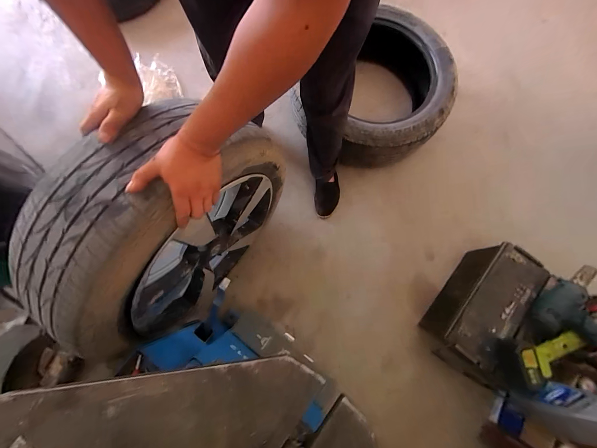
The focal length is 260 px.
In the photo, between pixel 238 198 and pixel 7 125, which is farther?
pixel 7 125

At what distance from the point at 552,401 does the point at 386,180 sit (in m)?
0.847

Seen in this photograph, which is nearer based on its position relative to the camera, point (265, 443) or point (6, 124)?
point (265, 443)

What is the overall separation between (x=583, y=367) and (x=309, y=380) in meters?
1.026

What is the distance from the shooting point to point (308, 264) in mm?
1035

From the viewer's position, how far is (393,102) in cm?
123.6

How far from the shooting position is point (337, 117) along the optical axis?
2.412 ft

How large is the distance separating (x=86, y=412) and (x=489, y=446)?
1.185 m

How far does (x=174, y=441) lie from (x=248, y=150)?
0.463 metres

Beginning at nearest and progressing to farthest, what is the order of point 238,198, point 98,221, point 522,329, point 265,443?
point 265,443 → point 98,221 → point 238,198 → point 522,329

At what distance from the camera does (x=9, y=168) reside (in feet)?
2.812

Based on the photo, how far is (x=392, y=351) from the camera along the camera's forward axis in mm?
985

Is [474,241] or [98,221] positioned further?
[474,241]

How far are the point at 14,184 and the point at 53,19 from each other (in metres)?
0.987

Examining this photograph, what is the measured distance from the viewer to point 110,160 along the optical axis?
1.319 ft

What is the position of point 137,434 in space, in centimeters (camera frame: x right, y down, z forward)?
(-17.7, 23.1, 28.1)

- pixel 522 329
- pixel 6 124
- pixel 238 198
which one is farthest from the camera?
pixel 6 124

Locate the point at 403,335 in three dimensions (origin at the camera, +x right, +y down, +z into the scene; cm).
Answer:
(40.2, 42.8, 98.1)

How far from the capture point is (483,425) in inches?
35.40

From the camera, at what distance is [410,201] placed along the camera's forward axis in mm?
1117

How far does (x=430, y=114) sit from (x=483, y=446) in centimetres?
118.2

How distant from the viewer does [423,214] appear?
110.1 centimetres

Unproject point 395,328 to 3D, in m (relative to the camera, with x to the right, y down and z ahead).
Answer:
(0.378, 0.404, 0.990)
